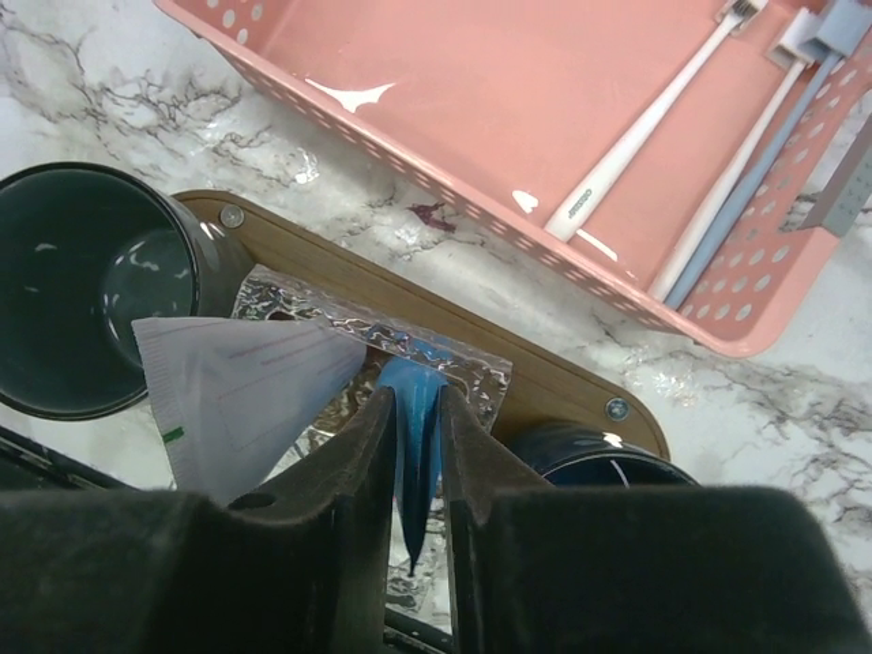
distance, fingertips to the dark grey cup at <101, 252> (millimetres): 187
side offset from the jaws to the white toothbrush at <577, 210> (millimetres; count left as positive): -79
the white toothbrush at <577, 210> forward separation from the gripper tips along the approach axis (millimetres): 149
